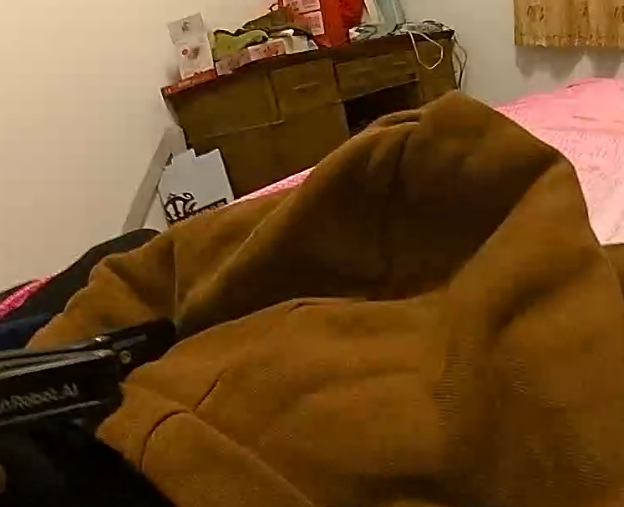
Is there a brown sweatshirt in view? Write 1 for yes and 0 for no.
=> 1
